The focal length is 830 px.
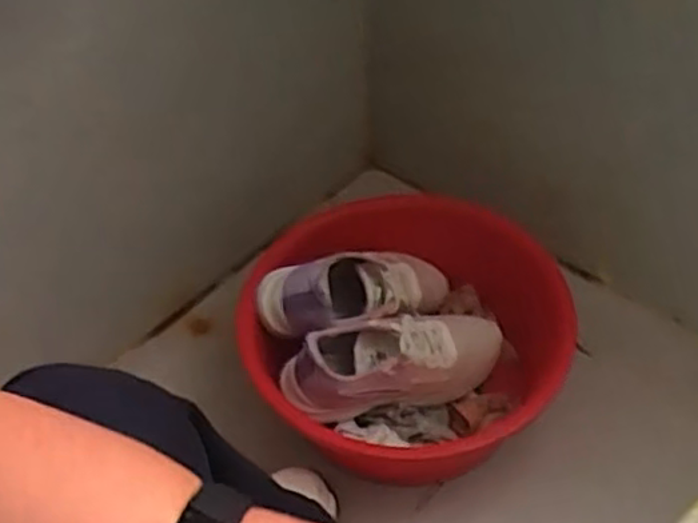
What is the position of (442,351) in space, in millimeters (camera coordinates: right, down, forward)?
(96, 93, 851)

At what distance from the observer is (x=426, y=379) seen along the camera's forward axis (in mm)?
848

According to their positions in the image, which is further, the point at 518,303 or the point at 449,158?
the point at 449,158

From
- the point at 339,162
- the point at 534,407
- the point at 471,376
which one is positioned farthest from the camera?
the point at 339,162

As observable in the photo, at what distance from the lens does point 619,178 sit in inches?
39.12

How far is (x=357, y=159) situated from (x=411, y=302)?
0.330m

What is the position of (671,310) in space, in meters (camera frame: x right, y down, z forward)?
(0.399, 0.060, 1.012)

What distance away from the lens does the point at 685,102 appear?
897 millimetres

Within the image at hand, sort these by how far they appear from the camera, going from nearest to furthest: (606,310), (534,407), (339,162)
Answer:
(534,407) → (606,310) → (339,162)

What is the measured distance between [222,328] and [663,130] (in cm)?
57.5

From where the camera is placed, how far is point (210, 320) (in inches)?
40.81

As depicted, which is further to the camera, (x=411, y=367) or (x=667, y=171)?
(x=667, y=171)

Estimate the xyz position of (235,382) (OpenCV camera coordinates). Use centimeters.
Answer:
(-13.7, 14.6, 101.1)

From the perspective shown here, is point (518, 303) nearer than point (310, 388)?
No

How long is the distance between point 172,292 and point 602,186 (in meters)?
0.540

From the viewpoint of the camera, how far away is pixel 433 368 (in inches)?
33.28

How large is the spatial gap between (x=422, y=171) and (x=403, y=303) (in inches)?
12.22

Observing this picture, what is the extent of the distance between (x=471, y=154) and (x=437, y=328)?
0.343m

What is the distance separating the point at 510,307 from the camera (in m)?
0.936

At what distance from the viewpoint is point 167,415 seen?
17.75 inches

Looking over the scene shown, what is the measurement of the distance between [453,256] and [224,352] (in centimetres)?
30.4

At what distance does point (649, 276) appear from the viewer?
1016mm

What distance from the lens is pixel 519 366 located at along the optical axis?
0.958 meters
